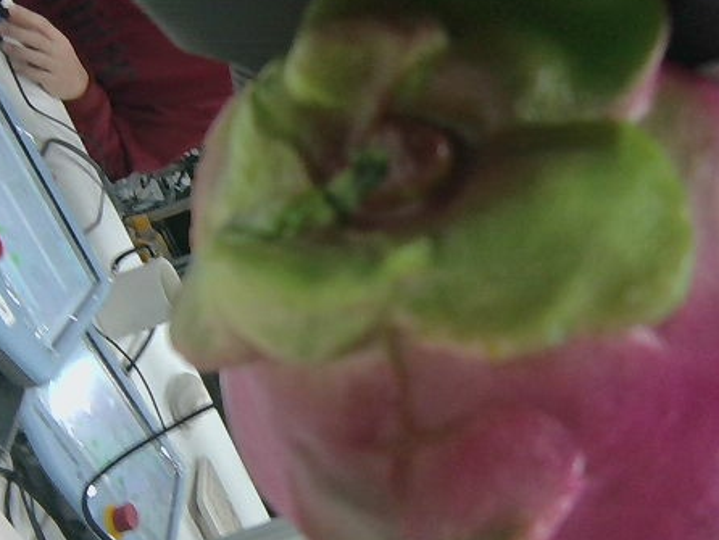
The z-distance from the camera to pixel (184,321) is 10.5 cm.
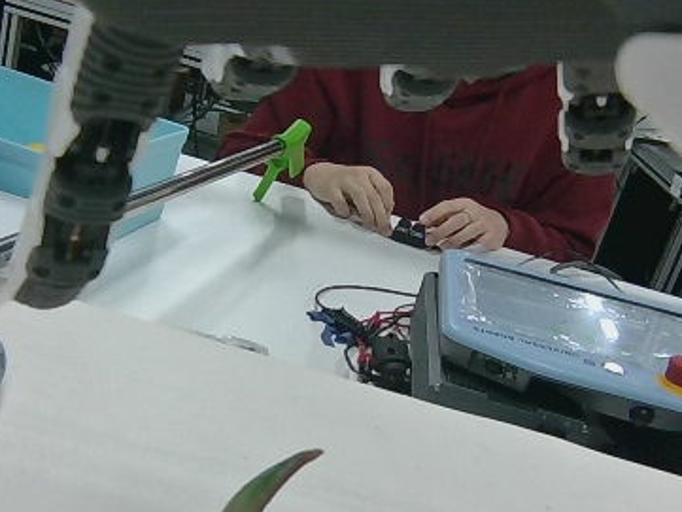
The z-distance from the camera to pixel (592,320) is 72.7 cm.
